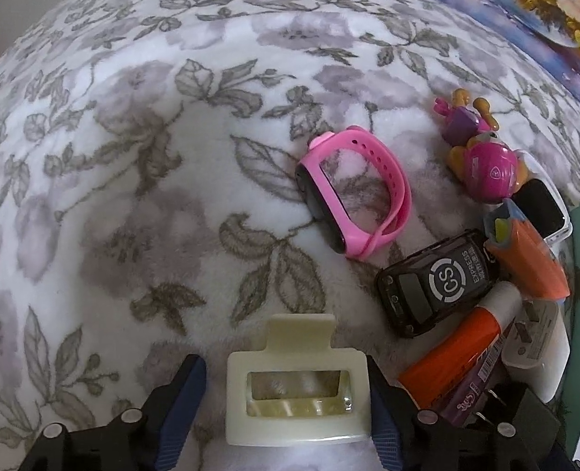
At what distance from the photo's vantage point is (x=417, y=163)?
0.491 feet

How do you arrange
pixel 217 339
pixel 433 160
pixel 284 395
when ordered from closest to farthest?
pixel 284 395
pixel 217 339
pixel 433 160

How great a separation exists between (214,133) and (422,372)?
0.505 ft

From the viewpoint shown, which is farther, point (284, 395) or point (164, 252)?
point (164, 252)

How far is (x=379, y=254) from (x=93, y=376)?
0.152m

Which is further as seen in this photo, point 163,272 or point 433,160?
point 433,160

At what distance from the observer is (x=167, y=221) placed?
0.131 meters

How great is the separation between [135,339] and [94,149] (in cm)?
12.1

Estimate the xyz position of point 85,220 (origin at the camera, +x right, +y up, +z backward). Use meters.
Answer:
(-0.111, 0.013, -0.129)

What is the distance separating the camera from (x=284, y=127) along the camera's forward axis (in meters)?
0.152

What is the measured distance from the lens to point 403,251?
13.2 cm

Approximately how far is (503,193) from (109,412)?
0.228m

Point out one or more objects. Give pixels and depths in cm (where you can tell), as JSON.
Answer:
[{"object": "cream hair clip", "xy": [294, 389], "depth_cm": 8.9}, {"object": "floral blanket", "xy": [84, 188], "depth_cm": 13.6}, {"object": "pink watch band", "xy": [354, 197]}]

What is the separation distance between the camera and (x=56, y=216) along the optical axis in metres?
0.130

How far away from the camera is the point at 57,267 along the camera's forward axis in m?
0.120

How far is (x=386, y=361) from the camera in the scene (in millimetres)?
115

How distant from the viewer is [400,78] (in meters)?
0.174

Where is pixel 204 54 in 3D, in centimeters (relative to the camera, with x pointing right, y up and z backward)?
(-5.9, 13.6, -17.5)
